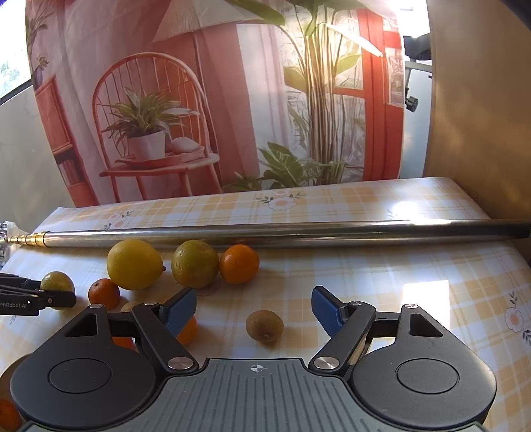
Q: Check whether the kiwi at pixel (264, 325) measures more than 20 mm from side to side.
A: Yes
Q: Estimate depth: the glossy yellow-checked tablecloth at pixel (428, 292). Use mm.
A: 192
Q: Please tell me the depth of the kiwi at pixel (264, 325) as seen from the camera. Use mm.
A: 179
